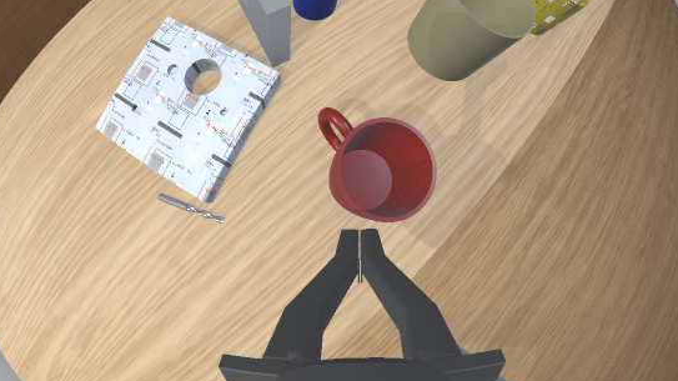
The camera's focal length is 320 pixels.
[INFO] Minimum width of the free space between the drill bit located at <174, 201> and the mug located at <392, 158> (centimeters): 10.4
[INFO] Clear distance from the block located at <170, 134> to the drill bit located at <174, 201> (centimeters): 0.9
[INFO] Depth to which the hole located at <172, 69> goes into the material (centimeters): 0.7
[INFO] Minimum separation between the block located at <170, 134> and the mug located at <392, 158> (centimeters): 5.6
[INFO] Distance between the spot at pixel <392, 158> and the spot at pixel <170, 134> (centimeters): 20.6
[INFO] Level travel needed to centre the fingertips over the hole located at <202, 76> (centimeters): 18.3
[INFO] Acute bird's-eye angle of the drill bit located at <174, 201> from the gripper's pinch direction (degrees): 18
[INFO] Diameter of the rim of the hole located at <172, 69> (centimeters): 1.2
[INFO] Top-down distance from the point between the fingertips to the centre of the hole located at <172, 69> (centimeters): 21.2
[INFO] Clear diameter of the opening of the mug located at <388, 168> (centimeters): 6.7
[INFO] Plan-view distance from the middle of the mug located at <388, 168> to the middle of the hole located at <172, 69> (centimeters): 21.3
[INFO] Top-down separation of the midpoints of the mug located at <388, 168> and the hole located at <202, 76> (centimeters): 18.0
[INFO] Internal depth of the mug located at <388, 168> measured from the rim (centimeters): 8.6
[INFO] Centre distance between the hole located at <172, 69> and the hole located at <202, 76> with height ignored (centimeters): 3.4
